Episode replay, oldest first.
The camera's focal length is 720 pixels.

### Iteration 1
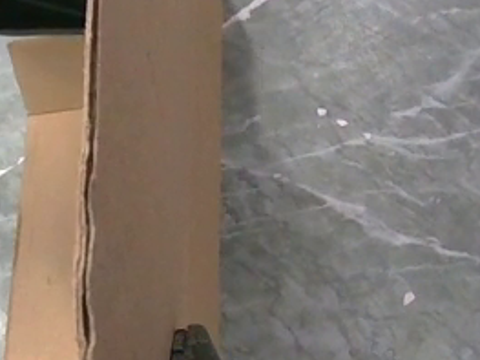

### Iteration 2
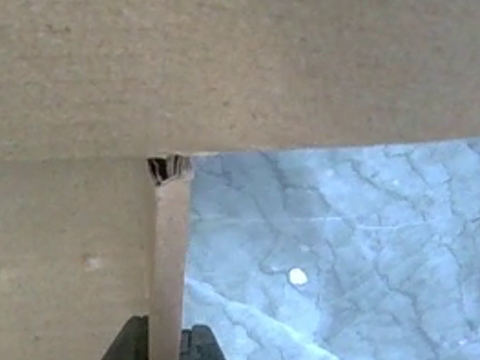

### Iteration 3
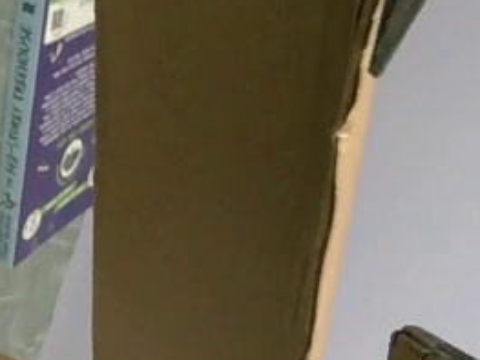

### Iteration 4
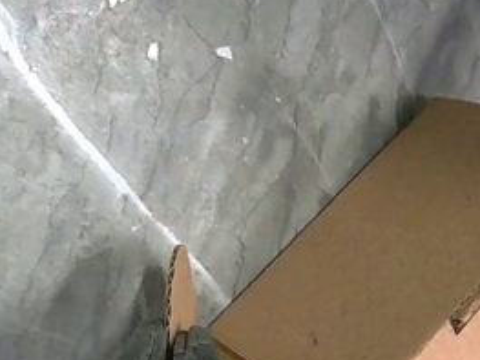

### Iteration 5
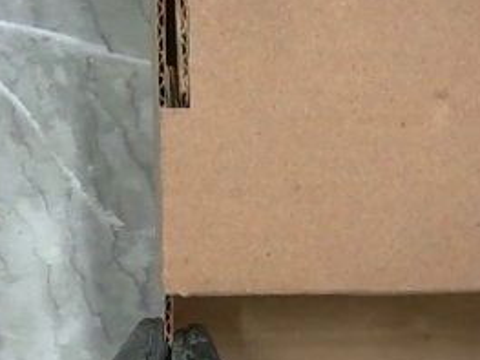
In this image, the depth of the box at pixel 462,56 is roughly twelve centimetres.
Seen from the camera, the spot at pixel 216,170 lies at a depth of twelve centimetres.
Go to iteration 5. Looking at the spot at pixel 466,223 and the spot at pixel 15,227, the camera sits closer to the spot at pixel 466,223.
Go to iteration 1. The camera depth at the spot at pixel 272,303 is thirty centimetres.
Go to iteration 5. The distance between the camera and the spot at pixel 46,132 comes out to seventeen centimetres.
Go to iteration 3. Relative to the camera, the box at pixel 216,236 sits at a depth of fourteen centimetres.
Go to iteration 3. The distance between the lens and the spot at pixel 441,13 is sixty centimetres.
